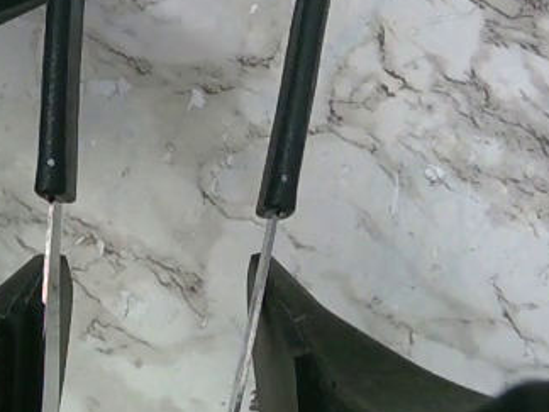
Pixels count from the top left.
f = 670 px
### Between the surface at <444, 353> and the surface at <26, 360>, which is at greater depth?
The surface at <444, 353>

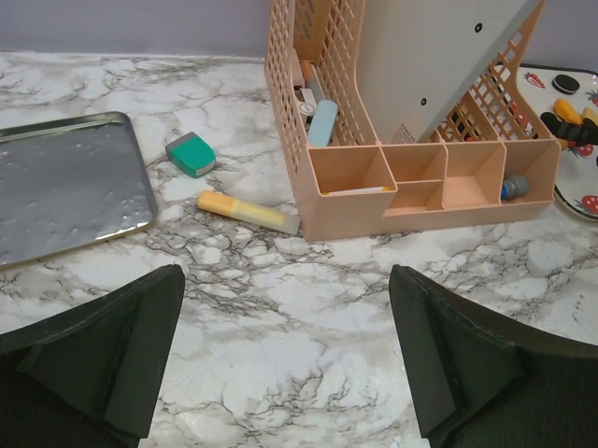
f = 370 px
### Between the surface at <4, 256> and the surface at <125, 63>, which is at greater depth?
The surface at <125, 63>

